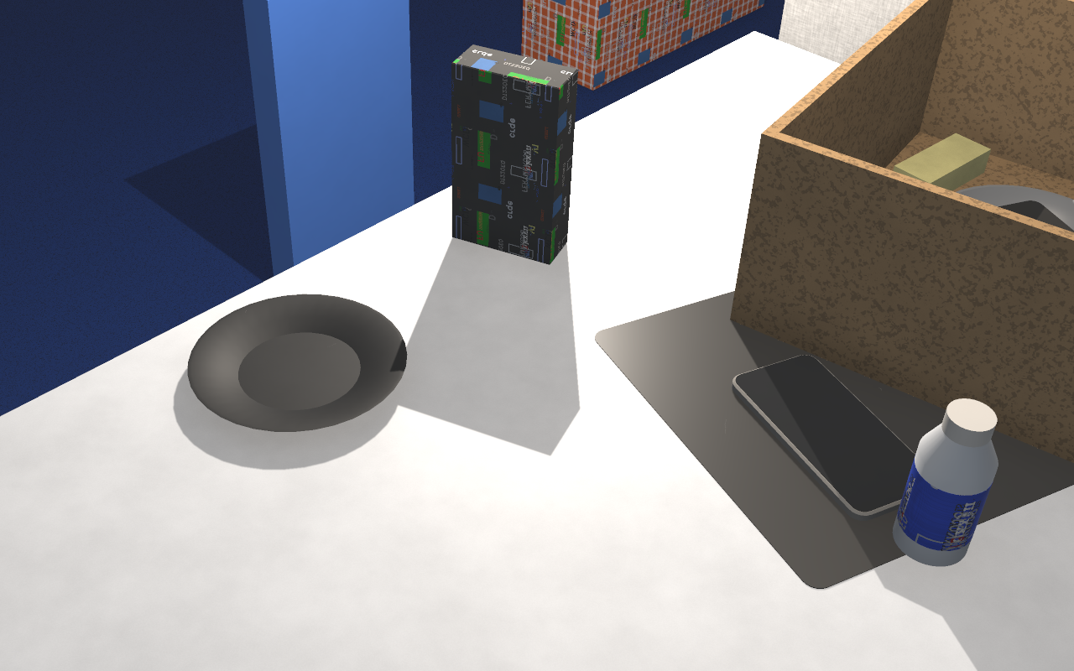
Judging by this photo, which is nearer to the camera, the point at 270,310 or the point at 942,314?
the point at 942,314

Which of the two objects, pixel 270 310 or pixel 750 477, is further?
pixel 270 310

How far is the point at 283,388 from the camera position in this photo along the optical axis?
925mm

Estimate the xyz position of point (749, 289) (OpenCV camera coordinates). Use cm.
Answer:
(16.7, -3.6, 98.9)

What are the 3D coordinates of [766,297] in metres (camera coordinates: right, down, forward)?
(0.179, -0.030, 0.984)

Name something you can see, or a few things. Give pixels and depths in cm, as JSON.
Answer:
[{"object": "box", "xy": [512, 152], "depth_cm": 101.6}, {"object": "bottle", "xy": [948, 486], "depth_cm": 77.5}]

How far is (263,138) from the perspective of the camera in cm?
209.1

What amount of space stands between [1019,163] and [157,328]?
1500 millimetres

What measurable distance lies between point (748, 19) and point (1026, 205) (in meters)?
2.33

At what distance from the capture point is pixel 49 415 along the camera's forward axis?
0.90 m

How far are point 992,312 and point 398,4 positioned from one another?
145.8 cm

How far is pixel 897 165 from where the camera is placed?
1.16 meters

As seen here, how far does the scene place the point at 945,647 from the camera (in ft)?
2.52

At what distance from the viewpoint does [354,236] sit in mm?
1090

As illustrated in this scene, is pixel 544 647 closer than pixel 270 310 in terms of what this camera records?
Yes

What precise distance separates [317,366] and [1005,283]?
495 millimetres

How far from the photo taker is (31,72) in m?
2.92

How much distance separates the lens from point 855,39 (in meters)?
1.45
